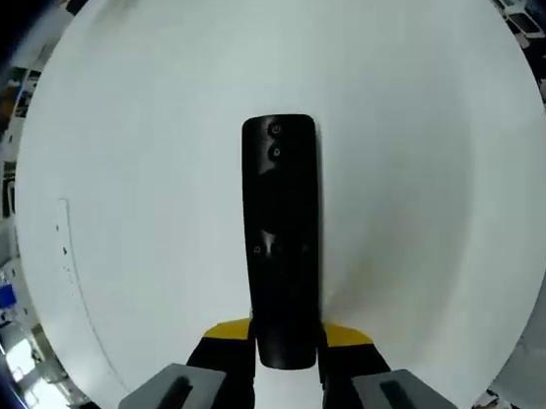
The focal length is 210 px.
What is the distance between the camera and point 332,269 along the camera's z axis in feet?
0.394

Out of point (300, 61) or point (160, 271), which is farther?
point (160, 271)

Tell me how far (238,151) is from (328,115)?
0.190 ft

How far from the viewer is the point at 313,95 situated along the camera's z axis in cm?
11.3

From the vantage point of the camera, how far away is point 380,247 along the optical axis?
0.115 meters

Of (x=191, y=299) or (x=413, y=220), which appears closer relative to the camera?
(x=413, y=220)

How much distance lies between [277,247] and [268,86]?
0.098 metres

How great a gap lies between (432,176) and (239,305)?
0.514 feet

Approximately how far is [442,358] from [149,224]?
29.5 centimetres

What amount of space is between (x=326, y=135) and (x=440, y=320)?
17.3cm

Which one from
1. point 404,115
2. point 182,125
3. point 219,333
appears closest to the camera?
point 219,333

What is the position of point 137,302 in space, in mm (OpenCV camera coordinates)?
(-129, 87, 148)

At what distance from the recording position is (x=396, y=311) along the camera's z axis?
4.56 inches

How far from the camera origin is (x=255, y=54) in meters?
0.116

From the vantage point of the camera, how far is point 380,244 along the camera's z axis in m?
0.115

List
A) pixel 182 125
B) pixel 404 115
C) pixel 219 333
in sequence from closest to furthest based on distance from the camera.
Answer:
pixel 219 333, pixel 404 115, pixel 182 125

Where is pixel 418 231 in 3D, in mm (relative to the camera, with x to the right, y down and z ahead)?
(93, 16, 110)

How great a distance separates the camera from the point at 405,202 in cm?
11.0

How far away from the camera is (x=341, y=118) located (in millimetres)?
112

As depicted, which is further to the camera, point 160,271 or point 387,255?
point 160,271

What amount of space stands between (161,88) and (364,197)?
6.60 inches

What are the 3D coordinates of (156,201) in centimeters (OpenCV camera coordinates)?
(-8.5, -0.3, 13.4)

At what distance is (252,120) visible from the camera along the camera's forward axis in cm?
9.6
